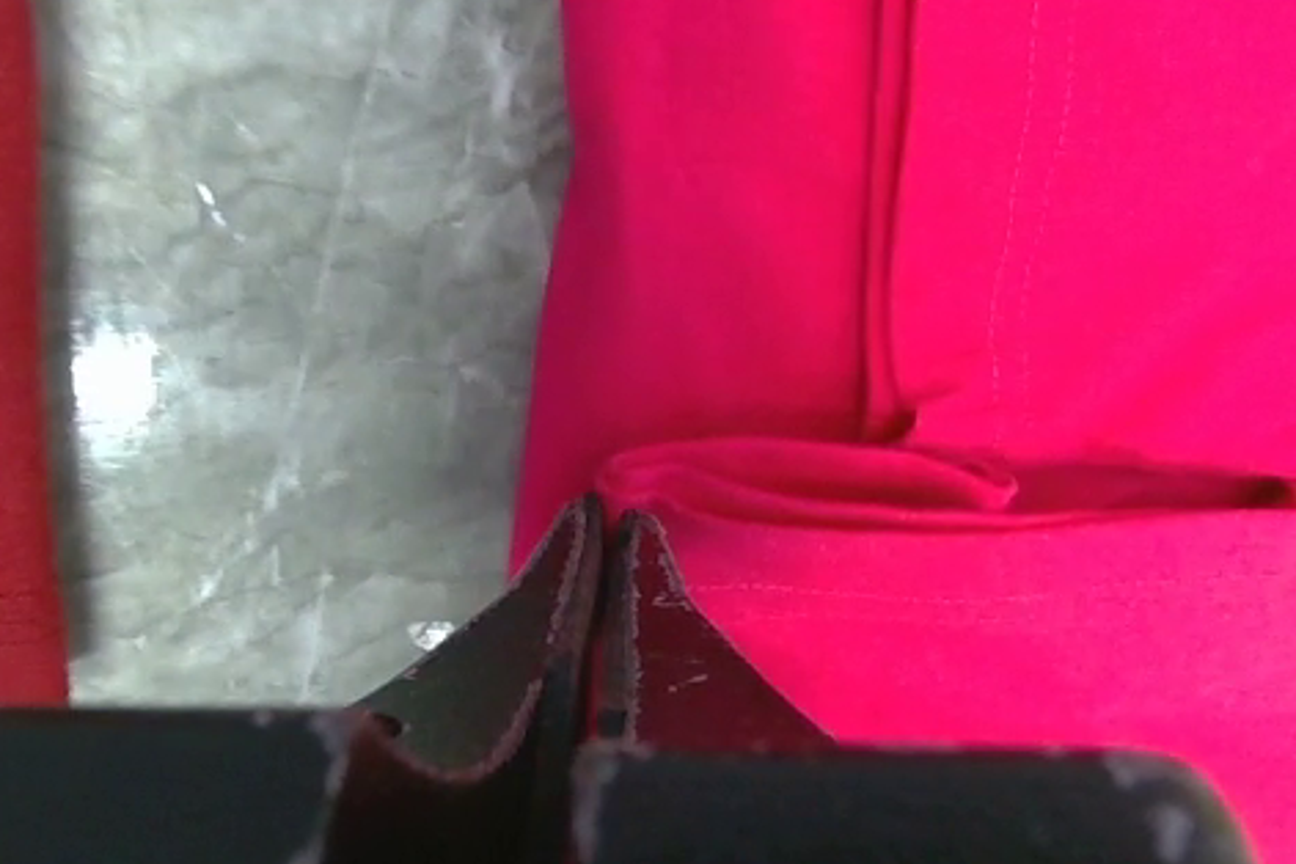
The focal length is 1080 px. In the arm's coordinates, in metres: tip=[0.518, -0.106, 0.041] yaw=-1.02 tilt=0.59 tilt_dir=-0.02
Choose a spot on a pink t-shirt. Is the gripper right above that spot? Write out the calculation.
Pink t-shirt: at (1080, 155)
Spot straight below the gripper: (588, 489)
Gap right in the picture ~ 0.074 m
Gap up in the picture ~ 0.047 m
Picture right, in the arm's axes = (cos(yaw), sin(yaw)) = (cos(-1.02), sin(-1.02)) = (0.523, -0.852)
Picture up, in the arm's axes = (-sin(yaw), cos(yaw)) = (0.852, 0.523)
Move = gap right * picture right + gap up * picture up = 0.074 * (0.523, -0.852) + 0.047 * (0.852, 0.523) = (0.079, -0.038) m
New position = tip + move = (0.518, -0.106) + (0.079, -0.038) = (0.597, -0.144) m
Length of the move = sqrt(0.079**2 + (-0.038)**2) = 0.088 m
Lined up (within 0.02 m)? 0.088 >= 0.02, so no
